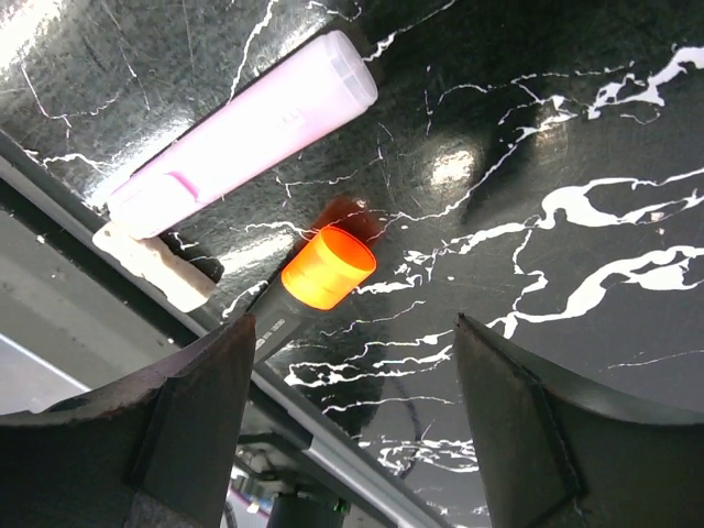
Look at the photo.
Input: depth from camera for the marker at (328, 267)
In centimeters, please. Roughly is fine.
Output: The depth is 16 cm.
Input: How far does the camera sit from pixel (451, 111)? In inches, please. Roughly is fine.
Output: It's roughly 5 in from the lens.
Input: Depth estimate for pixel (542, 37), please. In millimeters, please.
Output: Depth: 113 mm.
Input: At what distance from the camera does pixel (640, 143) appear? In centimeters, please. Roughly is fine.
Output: Depth: 13 cm.
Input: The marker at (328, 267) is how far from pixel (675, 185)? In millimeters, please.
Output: The distance is about 118 mm.
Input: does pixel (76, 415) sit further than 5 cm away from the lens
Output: yes
